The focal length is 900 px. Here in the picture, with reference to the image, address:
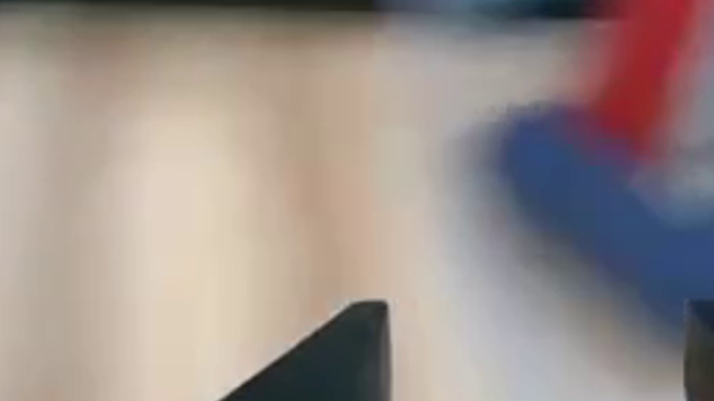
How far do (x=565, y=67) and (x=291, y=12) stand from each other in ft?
0.419

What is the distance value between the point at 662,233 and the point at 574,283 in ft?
0.121

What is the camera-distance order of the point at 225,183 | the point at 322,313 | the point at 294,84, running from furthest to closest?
the point at 294,84 → the point at 225,183 → the point at 322,313

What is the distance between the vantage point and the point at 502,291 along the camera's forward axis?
0.317 m

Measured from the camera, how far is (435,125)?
0.370 m

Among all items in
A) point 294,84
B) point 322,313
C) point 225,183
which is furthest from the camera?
point 294,84

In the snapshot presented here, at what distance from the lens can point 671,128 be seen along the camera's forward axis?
326mm

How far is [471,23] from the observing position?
41.9 cm

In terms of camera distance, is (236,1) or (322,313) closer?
(322,313)

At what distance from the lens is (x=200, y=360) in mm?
285

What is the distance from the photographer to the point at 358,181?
344mm

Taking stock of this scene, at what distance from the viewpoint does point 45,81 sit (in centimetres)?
35.7

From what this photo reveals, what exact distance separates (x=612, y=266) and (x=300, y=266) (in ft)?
0.373

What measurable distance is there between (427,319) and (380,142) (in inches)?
3.34

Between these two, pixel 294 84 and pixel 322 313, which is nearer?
pixel 322 313

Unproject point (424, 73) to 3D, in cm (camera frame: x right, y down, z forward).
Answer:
(3.1, -5.6, 39.2)

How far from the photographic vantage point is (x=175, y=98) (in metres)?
0.361

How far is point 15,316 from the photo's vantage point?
0.288 m

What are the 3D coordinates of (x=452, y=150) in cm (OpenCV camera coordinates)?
(4.0, -2.0, 36.1)

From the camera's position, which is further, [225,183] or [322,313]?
[225,183]

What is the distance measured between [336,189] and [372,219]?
19 millimetres

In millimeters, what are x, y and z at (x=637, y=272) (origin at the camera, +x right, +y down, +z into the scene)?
(103, 26, 320)

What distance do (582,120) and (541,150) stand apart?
2.2 centimetres
